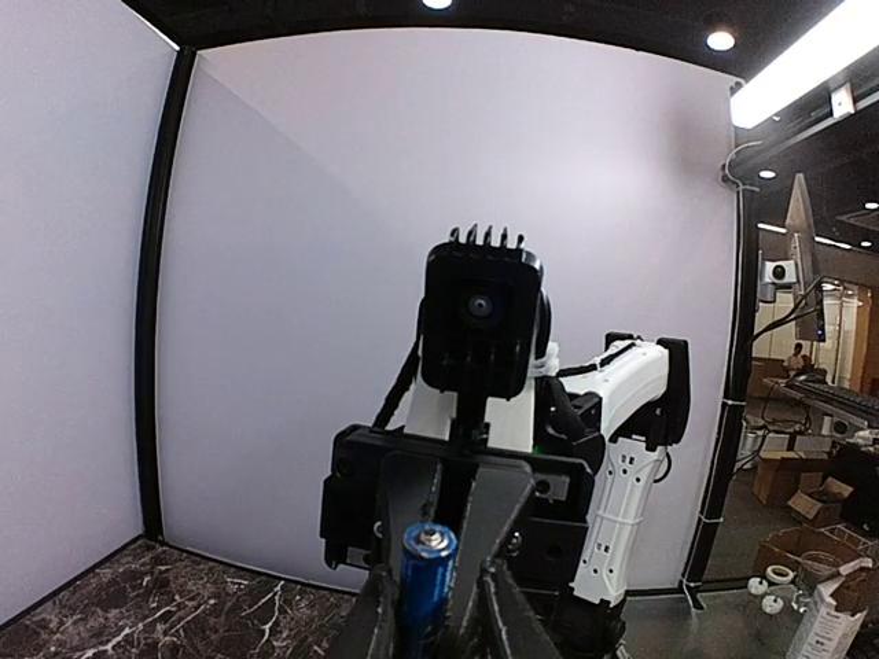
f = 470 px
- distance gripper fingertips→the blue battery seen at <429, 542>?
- roughly 16 millimeters
